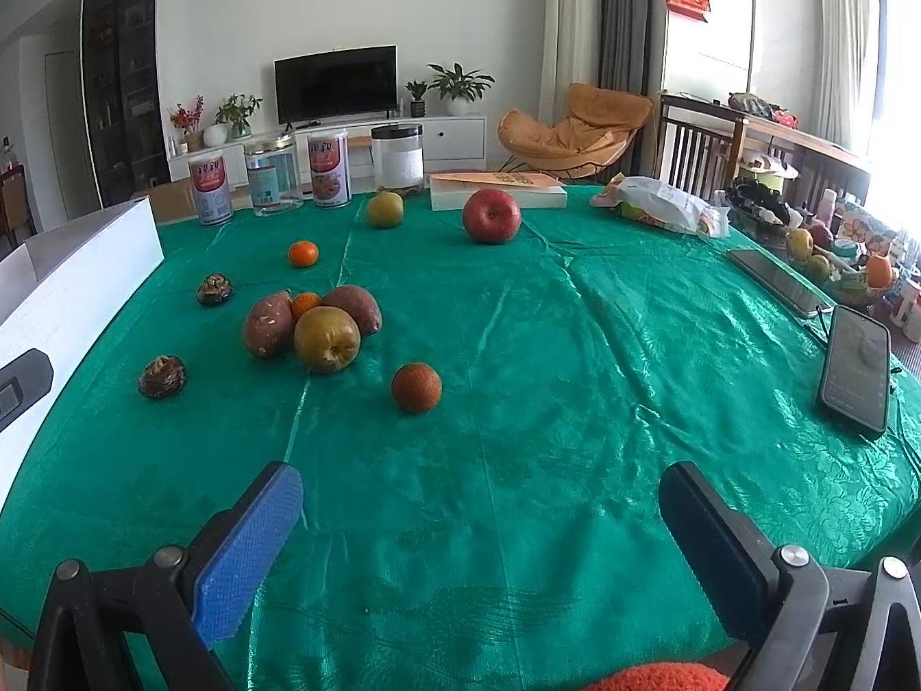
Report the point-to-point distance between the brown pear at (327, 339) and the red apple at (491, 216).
About 26.7 centimeters
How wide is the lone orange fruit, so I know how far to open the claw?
About 3.3 centimeters
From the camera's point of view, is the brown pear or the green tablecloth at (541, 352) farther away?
The green tablecloth
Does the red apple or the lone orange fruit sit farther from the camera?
The red apple
